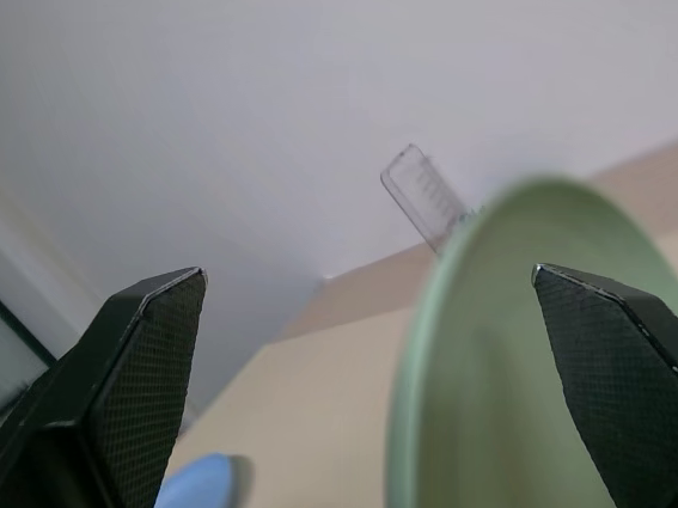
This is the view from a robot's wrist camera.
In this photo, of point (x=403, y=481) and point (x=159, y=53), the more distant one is point (x=159, y=53).
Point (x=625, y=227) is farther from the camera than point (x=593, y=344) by 91 millimeters.
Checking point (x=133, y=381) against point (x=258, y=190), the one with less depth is point (x=133, y=381).
